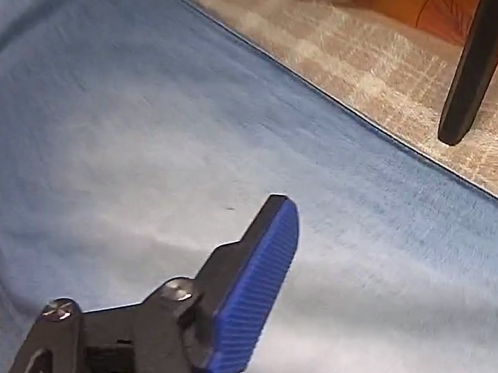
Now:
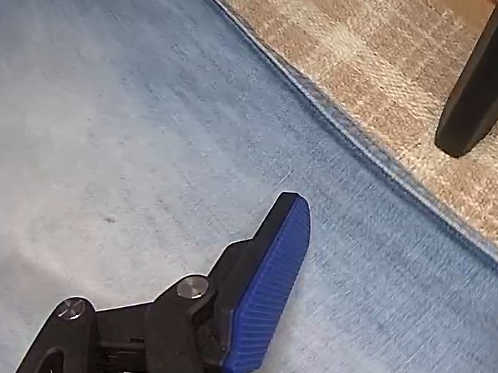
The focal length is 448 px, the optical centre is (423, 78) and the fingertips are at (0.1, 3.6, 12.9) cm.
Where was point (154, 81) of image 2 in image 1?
[245, 120]
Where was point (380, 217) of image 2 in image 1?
[412, 178]
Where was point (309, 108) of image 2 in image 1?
[359, 121]
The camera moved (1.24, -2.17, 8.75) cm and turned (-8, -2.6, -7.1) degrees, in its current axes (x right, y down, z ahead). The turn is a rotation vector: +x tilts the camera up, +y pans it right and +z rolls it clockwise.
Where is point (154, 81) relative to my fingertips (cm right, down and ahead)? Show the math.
Match in image 1: (245, 120)
Lens distortion: too large to triangulate
Estimated depth: about 13.9 cm
Right of the camera: about -9.6 cm
Down from the camera: about 0.1 cm
Offset = (right, down, depth) - fingertips = (-9.6, 0.1, 13.9) - (0.1, 3.6, 12.9) = (-9.7, -3.5, 1.0) cm
Between the fingers? no
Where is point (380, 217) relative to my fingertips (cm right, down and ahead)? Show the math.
Match in image 1: (412, 178)
Lens distortion: small
Without the rotation = (412, 178) rotated by (8, 2.6, 7.1) degrees = (424, 113)
Parallax in y = 113 - 217 = -104 px
Pixels from centre = 113 - 78 = 35 px
Depth = (focal length * move down - pixels from centre * move ahead) / parallax = (448 * (-2.17) - 35 * 8.75) / (-104) = (-972.16 - 306.25) / (-104) = -1278.41 / (-104) = 12.3 cm
Right of the camera: about -1.2 cm
Down from the camera: about 4.0 cm
Offset = (right, down, depth) - fingertips = (-1.2, 4.0, 12.3) - (0.1, 3.6, 12.9) = (-1.3, 0.4, -0.6) cm
Between the fingers? yes
